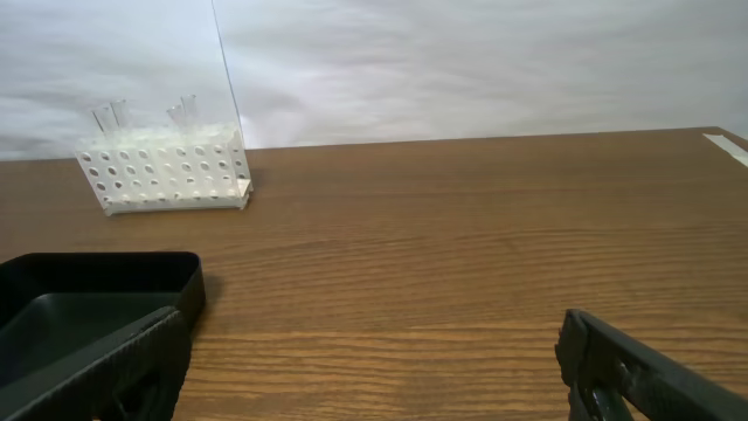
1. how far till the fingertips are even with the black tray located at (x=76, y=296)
around 7.7 in
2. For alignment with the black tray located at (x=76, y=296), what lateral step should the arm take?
11.0 in left
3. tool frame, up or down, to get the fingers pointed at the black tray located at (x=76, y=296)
down
